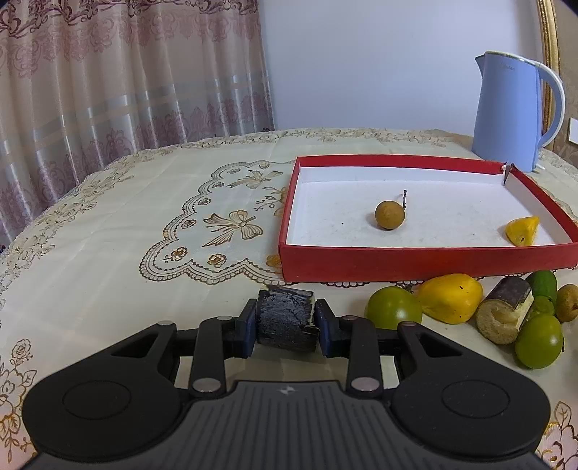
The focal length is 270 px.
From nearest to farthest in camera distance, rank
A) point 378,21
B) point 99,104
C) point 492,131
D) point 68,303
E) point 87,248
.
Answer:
point 68,303 < point 87,248 < point 492,131 < point 99,104 < point 378,21

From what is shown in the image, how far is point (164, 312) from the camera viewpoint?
182 millimetres

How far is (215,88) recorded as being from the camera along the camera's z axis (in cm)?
101.7

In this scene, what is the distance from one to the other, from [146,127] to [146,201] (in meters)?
0.665

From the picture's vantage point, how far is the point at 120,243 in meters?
0.268

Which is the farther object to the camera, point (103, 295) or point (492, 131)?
point (492, 131)

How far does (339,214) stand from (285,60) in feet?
3.871

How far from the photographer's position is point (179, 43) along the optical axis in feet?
2.431

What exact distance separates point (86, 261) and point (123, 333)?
141mm

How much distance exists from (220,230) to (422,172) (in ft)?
0.854

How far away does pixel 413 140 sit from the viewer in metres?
0.505

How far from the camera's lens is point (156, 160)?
0.527 meters

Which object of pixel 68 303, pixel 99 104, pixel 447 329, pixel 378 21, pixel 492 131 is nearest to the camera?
pixel 447 329

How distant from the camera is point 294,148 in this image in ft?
1.569

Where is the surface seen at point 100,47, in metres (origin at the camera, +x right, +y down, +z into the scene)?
(-0.592, -0.614, 0.535)

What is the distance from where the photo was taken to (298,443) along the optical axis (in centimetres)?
4.3

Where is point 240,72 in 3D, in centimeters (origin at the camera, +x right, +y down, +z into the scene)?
(-21.8, -79.0, 108.5)

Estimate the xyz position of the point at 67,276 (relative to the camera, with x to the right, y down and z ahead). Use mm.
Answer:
(-242, 40, 224)

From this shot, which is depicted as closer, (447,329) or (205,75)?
(447,329)

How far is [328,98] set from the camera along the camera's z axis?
3.732ft

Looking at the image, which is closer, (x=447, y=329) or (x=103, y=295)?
(x=447, y=329)

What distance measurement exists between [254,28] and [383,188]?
1232 millimetres

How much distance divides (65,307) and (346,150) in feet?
1.526
